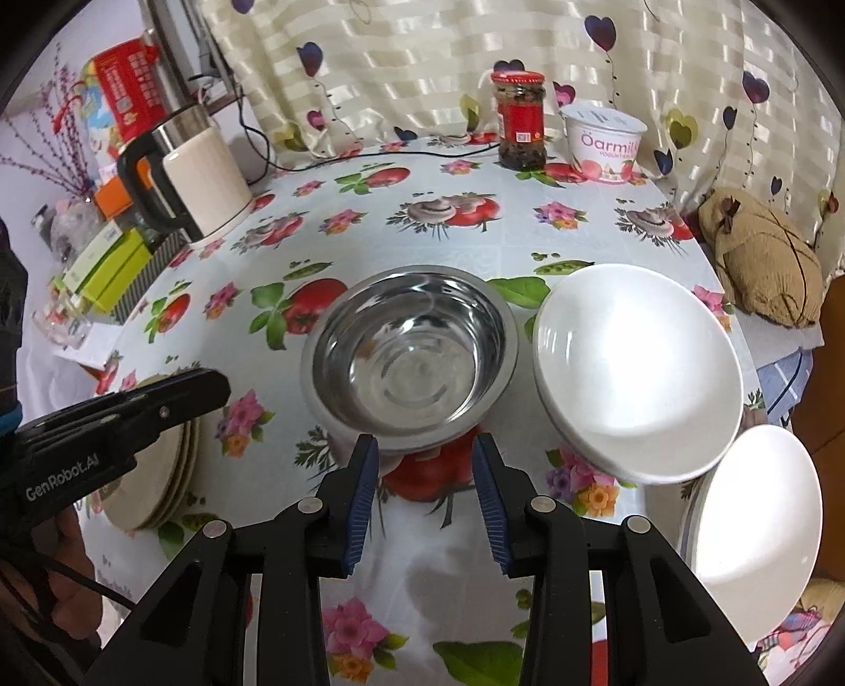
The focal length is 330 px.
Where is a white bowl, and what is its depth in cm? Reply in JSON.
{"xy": [638, 374], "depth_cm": 14.4}
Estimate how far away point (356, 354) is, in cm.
22.0
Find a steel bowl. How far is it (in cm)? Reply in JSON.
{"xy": [412, 355], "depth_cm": 22.5}
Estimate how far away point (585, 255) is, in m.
0.250
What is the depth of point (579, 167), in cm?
33.0
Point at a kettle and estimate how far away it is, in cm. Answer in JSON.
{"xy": [195, 172], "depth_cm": 33.9}
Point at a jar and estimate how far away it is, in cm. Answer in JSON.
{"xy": [520, 91], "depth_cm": 26.3}
